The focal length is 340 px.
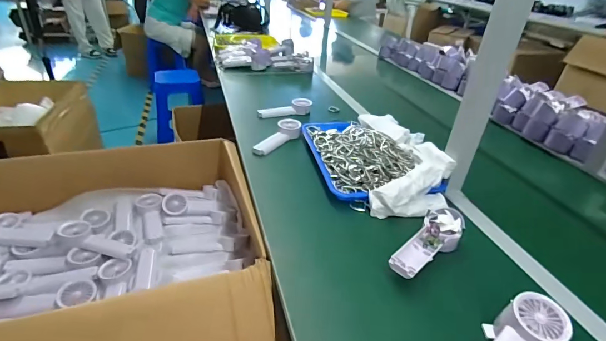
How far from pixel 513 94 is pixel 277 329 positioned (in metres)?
1.06

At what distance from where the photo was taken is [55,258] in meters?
0.74

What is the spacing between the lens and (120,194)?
88.5 cm

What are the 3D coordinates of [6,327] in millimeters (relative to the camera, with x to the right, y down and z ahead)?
(-448, 237, 504)

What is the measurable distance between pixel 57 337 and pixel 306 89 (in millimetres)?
1238

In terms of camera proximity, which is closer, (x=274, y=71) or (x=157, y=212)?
(x=157, y=212)

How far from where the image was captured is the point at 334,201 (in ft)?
2.25

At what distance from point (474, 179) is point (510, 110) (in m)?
0.28

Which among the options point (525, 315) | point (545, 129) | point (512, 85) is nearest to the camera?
point (525, 315)

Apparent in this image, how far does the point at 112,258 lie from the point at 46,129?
93.1 centimetres

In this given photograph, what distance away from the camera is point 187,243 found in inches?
31.25

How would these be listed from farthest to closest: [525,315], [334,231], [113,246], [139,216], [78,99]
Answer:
1. [78,99]
2. [139,216]
3. [113,246]
4. [334,231]
5. [525,315]

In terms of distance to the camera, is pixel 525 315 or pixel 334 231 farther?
pixel 334 231

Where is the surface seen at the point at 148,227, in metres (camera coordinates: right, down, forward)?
(-0.377, 0.138, 0.821)

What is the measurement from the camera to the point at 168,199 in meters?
0.87

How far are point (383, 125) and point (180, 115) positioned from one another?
1352mm

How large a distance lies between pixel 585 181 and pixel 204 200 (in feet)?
3.37

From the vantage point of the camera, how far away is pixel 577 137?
37.27 inches

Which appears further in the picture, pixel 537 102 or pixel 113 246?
pixel 537 102

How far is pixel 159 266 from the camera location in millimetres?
719

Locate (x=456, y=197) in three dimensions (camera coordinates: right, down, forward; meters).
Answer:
(0.323, 0.056, 0.725)

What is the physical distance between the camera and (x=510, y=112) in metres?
1.11

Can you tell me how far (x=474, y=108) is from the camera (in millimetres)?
649
